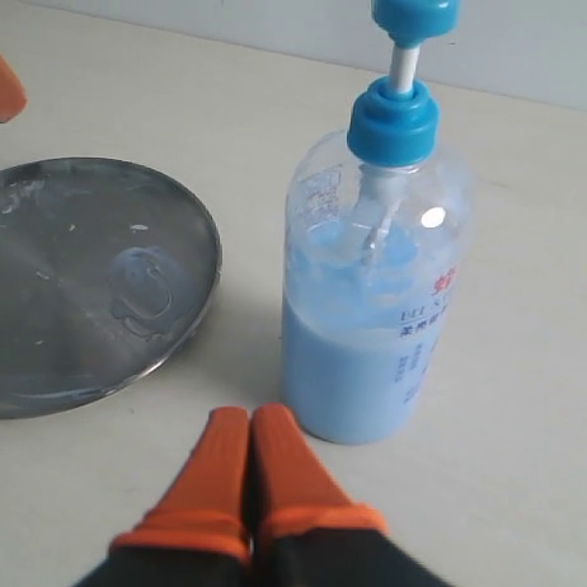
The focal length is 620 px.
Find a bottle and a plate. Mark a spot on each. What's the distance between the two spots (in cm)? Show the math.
Bottle: at (371, 305), depth ≈ 28.5 cm
Plate: at (28, 286), depth ≈ 47.5 cm
Offset across the image ≈ 22.0 cm
Depth offset = 47.5 - 28.5 = 19.0 cm
Straight-line distance = √(offset across the image² + depth offset²) = √(22.0² + 19.0²) = 29.1 cm
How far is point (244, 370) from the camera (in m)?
0.426
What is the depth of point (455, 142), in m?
0.581
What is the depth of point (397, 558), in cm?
7.0
